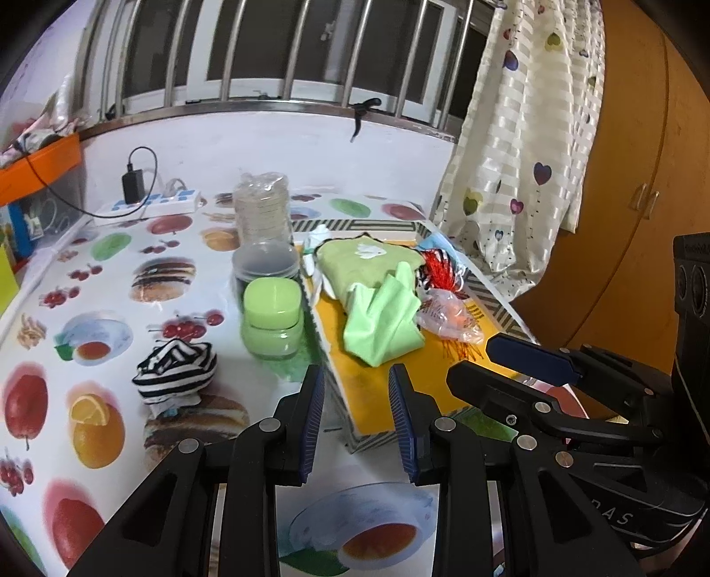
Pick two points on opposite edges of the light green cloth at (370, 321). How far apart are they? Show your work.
True size: about 8.2 cm
Edge pixels: (343, 334), (419, 300)
Apparent size = sqrt((419 - 343)^2 + (334 - 300)^2) = 83 px
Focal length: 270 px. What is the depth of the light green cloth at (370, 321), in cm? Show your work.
Distance from the camera = focal length * true size / apparent size = 270 * 8.2 / 83 = 26.7 cm
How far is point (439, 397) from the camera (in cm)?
23.0
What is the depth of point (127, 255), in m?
0.31
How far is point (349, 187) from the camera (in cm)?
65.4
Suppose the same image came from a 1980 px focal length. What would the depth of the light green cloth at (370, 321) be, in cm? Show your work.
Distance from the camera = focal length * true size / apparent size = 1980 * 8.2 / 83 = 195.6 cm
